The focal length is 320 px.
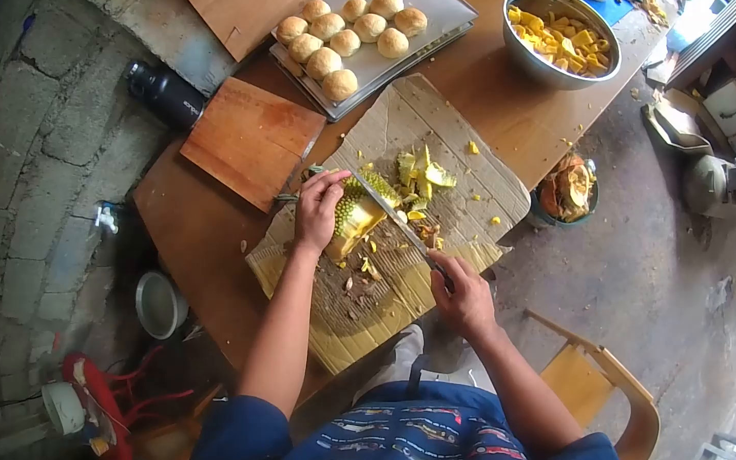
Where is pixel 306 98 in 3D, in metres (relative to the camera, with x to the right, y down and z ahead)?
(-0.162, -0.328, 0.738)

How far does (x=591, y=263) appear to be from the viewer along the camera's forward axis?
1.338 m

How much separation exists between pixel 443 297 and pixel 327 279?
0.971 ft

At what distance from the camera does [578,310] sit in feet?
4.312

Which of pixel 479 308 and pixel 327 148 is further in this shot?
pixel 327 148

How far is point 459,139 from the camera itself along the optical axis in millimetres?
681

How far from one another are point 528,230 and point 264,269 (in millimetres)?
1237

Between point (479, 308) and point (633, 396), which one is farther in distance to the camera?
point (633, 396)

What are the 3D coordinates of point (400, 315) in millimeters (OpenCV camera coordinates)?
(66, 180, 649)

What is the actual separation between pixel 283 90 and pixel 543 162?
2.246 feet

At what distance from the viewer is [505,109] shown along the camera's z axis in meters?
0.685

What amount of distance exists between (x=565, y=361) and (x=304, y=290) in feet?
3.064

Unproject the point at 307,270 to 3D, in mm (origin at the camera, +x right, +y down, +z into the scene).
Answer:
(-93, 61, 476)

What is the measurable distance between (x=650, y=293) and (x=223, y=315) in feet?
6.750

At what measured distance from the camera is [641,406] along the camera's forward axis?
591 millimetres

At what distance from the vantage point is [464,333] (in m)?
0.441

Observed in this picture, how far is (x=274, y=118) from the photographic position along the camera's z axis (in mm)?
732

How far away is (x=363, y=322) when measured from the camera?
0.658m

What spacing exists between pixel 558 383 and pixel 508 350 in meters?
0.782

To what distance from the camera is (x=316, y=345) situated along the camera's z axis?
64.1 cm
